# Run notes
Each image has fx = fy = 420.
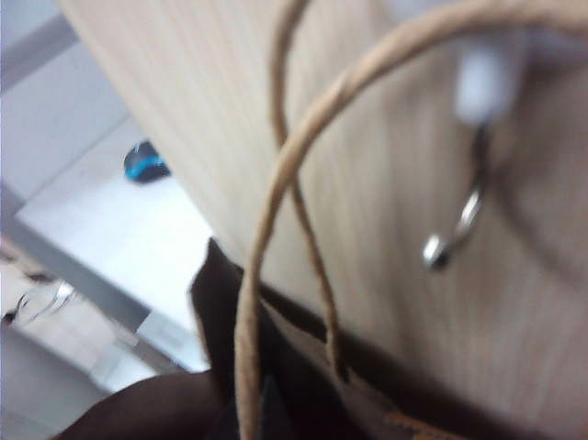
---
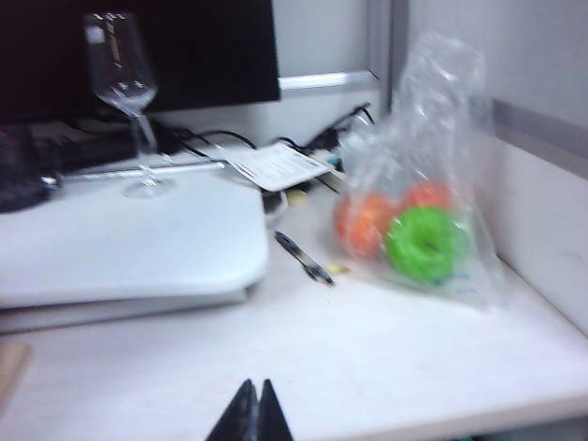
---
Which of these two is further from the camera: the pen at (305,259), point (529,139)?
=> That's the pen at (305,259).
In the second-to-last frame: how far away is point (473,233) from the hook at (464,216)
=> Close to 0.5 centimeters.
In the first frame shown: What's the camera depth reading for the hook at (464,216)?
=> Around 6.0 centimeters.
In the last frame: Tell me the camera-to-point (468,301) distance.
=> I'd say 41.8 centimeters.
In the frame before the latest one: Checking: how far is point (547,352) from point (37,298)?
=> ~188.9 centimeters
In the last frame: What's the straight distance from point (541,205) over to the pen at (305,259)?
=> That's roughly 25.1 centimeters.
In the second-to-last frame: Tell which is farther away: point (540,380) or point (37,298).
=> Point (37,298) is farther.
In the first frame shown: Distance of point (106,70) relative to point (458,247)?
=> Close to 8.6 centimeters.
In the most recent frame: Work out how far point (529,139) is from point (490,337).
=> ~19.5 centimeters
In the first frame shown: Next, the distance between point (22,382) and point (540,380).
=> It's about 79.6 centimeters.
